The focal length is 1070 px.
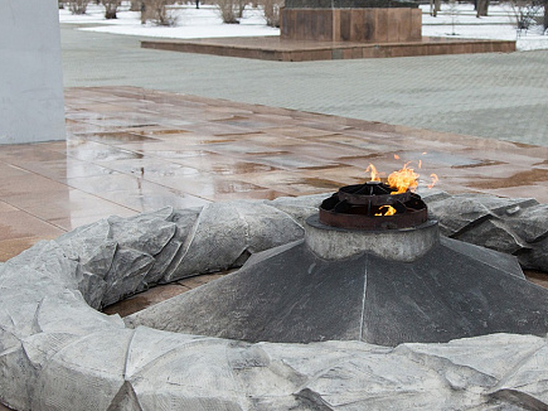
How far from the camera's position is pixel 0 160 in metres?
8.32

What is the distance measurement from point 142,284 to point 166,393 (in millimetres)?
1753

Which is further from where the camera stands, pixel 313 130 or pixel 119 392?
pixel 313 130

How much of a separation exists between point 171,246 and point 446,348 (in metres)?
1.96

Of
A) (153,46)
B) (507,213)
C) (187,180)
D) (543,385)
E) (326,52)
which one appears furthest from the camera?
(153,46)

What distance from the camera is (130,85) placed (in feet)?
51.4

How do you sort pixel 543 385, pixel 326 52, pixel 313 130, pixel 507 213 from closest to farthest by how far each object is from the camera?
1. pixel 543 385
2. pixel 507 213
3. pixel 313 130
4. pixel 326 52

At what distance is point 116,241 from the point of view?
4463 millimetres

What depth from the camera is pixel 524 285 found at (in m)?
3.83

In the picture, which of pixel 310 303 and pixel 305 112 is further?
pixel 305 112

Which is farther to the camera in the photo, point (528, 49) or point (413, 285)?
point (528, 49)

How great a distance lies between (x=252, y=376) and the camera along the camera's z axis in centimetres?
288

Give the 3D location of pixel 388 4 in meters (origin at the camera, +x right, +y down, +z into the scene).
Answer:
(2.47, -4.33, 22.75)

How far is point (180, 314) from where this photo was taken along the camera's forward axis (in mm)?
3930

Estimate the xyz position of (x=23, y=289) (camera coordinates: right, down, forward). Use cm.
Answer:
(-84, 28, 368)

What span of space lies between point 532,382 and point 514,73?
48.0 feet

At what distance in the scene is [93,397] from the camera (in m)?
3.00

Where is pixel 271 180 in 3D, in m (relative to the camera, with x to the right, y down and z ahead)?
(-0.02, -0.17, 7.22)

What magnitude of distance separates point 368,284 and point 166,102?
9.64 m

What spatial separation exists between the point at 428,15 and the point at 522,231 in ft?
123

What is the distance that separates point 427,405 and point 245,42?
21.4 m

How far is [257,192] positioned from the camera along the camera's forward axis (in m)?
6.80

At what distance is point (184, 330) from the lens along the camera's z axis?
3828 millimetres
